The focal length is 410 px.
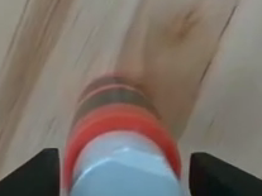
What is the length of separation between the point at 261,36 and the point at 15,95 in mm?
110

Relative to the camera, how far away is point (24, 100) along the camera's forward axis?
18.1 cm

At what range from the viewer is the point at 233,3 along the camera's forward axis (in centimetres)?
17.9

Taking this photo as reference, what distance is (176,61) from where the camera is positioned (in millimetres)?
182

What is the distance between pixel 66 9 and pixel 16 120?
5.5 centimetres

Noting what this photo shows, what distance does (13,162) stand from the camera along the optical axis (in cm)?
18.7

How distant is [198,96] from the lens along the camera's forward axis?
18.7 centimetres

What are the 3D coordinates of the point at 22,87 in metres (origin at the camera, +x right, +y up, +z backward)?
(-0.049, 0.005, -0.179)

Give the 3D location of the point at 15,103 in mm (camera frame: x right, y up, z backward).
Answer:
(-52, -2, -181)

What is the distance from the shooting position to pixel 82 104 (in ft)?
0.517

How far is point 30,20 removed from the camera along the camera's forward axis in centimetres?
17.4

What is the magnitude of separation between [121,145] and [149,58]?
0.093m

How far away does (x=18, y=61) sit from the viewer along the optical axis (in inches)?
6.96

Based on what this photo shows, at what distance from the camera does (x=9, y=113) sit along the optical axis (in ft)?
0.595

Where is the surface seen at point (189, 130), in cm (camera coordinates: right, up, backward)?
(2.6, -1.5, -19.0)

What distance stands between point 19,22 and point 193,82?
3.17 inches
